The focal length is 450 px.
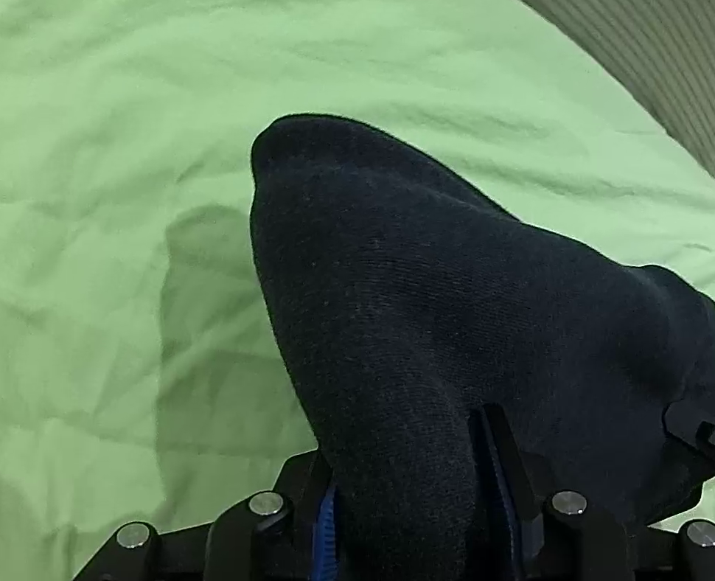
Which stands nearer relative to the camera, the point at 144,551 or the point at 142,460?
the point at 144,551

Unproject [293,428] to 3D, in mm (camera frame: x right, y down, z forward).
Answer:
(-27, 56, 180)

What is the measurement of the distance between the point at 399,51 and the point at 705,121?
36.6cm

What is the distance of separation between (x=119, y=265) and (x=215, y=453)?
0.272 feet

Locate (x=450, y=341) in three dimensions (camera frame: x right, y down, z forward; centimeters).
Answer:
(2.4, 1.3, 11.4)

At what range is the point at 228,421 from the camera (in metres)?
0.170

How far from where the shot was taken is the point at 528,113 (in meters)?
0.285

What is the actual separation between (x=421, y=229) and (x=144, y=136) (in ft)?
0.463

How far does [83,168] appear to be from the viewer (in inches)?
6.51

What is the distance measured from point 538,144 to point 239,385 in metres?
0.242

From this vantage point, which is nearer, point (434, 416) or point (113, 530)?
point (434, 416)

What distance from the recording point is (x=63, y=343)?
14.8cm

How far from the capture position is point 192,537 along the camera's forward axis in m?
0.076

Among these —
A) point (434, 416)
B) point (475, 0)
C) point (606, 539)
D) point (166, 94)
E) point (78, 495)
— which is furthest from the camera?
point (475, 0)

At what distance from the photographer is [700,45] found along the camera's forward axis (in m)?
0.290

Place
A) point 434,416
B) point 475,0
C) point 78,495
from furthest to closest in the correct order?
point 475,0 > point 78,495 > point 434,416

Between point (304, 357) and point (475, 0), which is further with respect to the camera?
point (475, 0)

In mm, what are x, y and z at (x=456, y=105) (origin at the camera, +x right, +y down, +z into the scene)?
(61, -119, 270)

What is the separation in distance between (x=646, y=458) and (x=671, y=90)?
38.2cm

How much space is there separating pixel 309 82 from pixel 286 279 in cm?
15.5

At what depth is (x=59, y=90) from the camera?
16.4 cm

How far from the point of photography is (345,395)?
9.7cm

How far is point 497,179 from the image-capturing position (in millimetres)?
264
